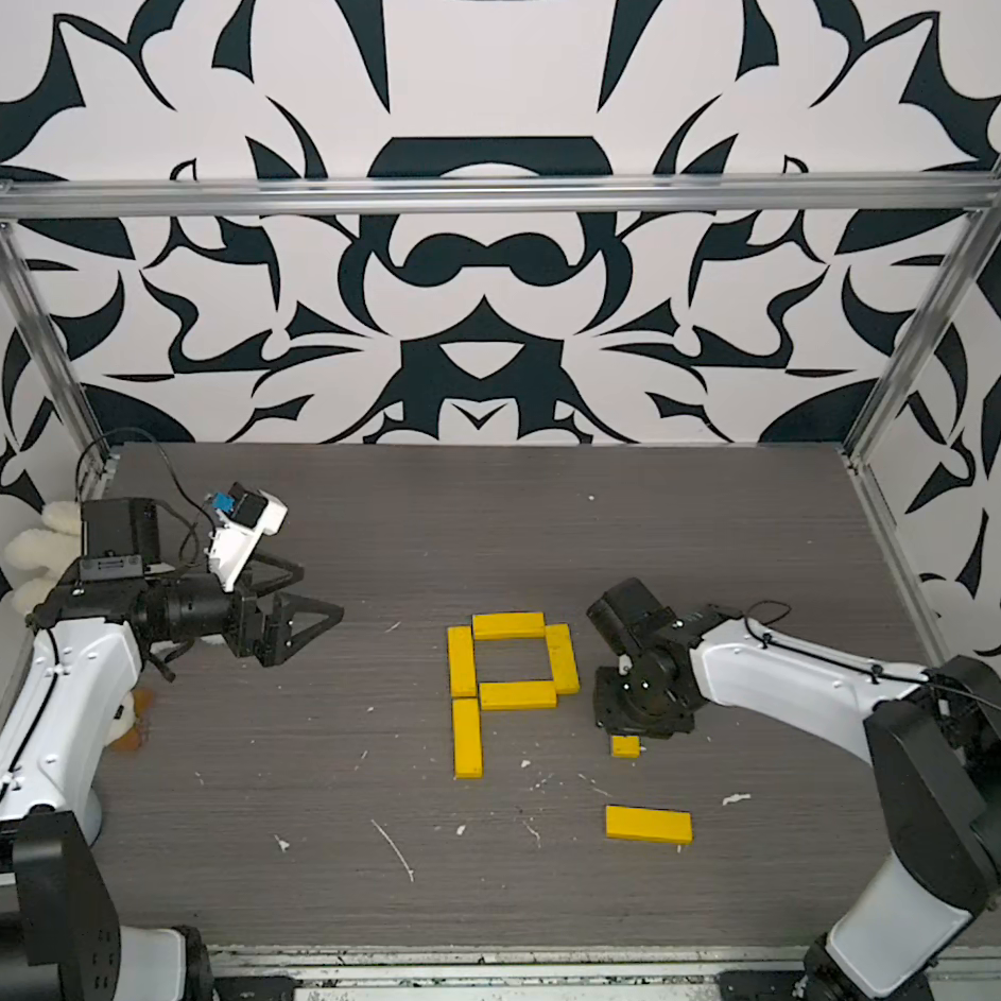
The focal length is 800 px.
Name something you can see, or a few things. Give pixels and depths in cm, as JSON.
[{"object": "aluminium horizontal frame bar", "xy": [162, 194], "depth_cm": 94.4}]
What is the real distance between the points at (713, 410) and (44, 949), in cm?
108.9
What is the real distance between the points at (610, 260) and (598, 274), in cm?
2.3
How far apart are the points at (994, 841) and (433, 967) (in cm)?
52.8
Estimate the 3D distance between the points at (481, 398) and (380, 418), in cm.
15.8
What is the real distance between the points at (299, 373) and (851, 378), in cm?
80.4
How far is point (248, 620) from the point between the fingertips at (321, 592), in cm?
10.1
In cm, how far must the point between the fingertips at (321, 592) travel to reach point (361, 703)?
22.1
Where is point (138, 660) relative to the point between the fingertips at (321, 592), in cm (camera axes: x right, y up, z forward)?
-10.7, -3.6, -19.4
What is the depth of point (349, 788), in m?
0.906
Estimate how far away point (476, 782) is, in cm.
90.6
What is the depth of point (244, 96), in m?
0.869
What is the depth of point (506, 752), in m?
0.926
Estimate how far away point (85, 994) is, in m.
0.431
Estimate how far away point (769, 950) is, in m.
0.812
